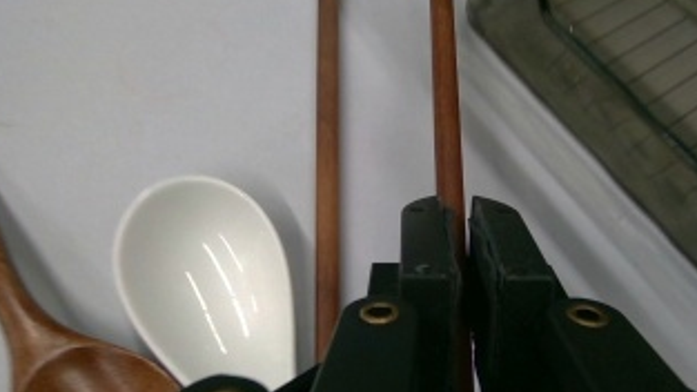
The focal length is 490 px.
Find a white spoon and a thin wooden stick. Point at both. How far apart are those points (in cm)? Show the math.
White spoon: at (199, 259), depth ≈ 13.2 cm
Thin wooden stick: at (326, 54), depth ≈ 17.3 cm
Offset across the image ≈ 7.4 cm
Depth offset = 17.3 - 13.2 = 4.1 cm
Distance = √(offset across the image² + depth offset²) = √(7.4² + 4.1²) = 8.5 cm
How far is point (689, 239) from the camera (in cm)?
13.9
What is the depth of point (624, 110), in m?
0.135
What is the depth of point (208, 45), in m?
0.179
